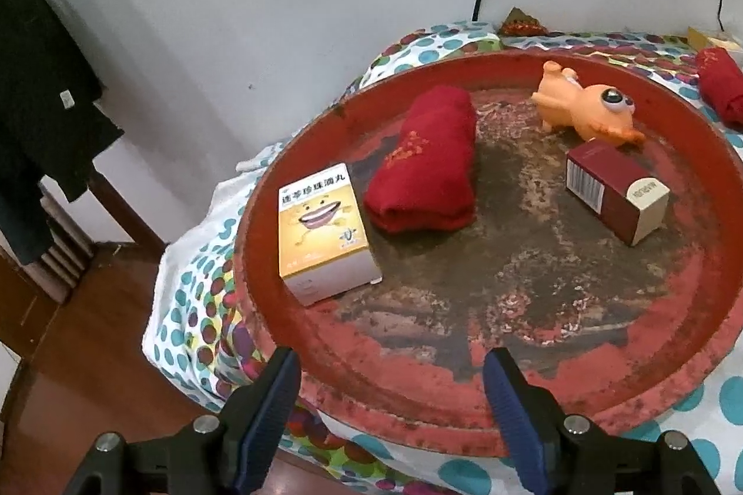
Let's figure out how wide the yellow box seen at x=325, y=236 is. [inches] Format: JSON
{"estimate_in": 2.0}
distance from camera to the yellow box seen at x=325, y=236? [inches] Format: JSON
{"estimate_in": 7.7}
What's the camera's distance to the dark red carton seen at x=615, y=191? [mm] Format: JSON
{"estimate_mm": 157}
